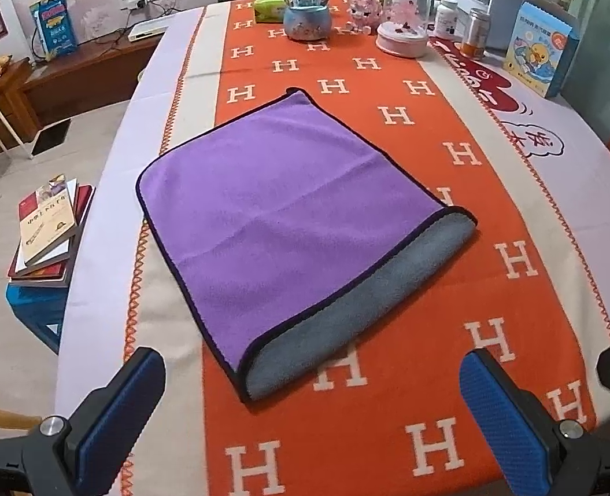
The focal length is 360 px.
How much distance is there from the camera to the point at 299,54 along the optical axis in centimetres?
61.5

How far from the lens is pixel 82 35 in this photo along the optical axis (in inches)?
68.92

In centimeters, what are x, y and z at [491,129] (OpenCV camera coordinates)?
(29.2, -18.7, 48.3)

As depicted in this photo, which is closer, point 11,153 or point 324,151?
point 324,151

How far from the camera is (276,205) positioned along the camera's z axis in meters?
0.390

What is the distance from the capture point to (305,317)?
30.8cm

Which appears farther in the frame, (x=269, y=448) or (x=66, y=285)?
(x=66, y=285)

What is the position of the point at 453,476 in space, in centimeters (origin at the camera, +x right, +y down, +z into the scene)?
(12.3, 19.0, 23.3)

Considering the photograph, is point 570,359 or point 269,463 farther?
point 570,359

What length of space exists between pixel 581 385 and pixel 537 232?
0.629 ft

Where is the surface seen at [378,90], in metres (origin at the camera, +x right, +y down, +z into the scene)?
(0.120, -0.259, 0.536)

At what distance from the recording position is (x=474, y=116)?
50.2 centimetres

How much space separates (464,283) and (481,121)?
0.310 meters

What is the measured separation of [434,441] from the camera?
9.92 inches

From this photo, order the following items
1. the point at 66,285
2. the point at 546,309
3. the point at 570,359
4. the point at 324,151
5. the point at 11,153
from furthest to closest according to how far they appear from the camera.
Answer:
the point at 11,153 > the point at 66,285 > the point at 324,151 > the point at 546,309 > the point at 570,359

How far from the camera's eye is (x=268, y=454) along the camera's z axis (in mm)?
253

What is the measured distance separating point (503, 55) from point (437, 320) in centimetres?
72.7

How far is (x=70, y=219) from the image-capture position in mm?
629

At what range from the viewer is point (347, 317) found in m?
0.308

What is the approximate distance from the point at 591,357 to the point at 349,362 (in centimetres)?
26.9

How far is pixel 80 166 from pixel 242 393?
6.049 feet

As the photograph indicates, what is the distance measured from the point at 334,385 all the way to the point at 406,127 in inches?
14.48

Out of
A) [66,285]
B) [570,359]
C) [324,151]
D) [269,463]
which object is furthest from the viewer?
[66,285]
